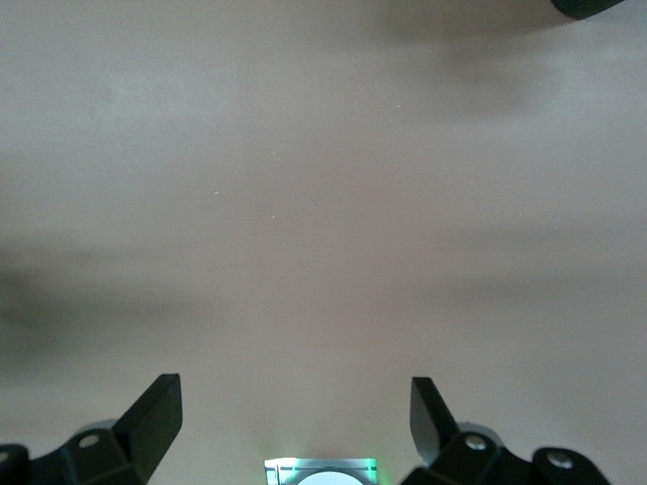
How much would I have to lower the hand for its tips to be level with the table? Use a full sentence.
The fingertips are 42.2 cm off the table.

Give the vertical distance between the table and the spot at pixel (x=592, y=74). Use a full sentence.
Measured up from the table, the spot at pixel (x=592, y=74) is at 0.0 cm.

